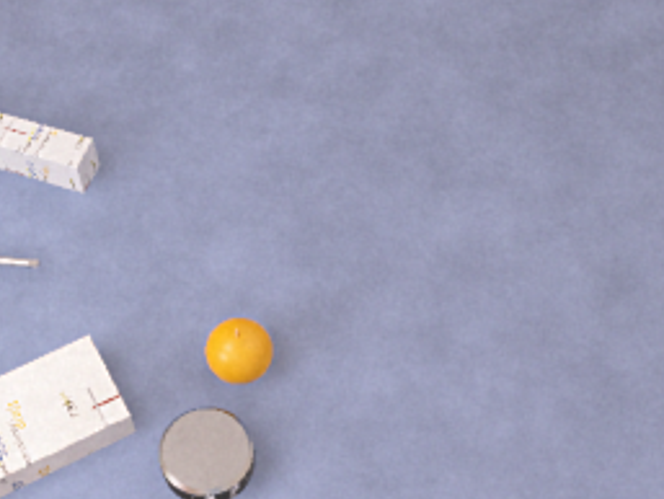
The depth of the box at pixel (21, 427) is 95.6 cm.
The depth of the point at (249, 448) is 95.4 cm.
Comparing the point at (1, 252) with the point at (223, 438), the nearer to the camera is the point at (223, 438).
The camera is separated from the point at (60, 389) by 97.9 cm.
From the viewpoint of this photo, the point at (484, 200) is 114.7 cm away.
Between the box at pixel (21, 427) and the point at (1, 252), the distance is 22.6 cm.
